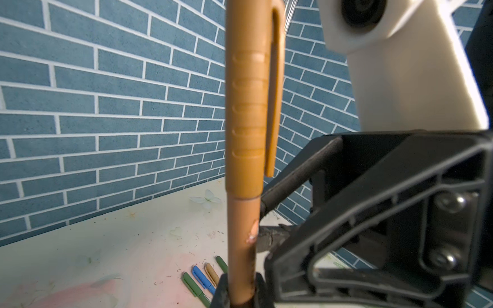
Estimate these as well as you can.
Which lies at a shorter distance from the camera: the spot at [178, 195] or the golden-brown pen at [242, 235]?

the golden-brown pen at [242, 235]

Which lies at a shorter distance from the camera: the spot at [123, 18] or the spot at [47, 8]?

the spot at [47, 8]

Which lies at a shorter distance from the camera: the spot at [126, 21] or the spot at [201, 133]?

the spot at [126, 21]

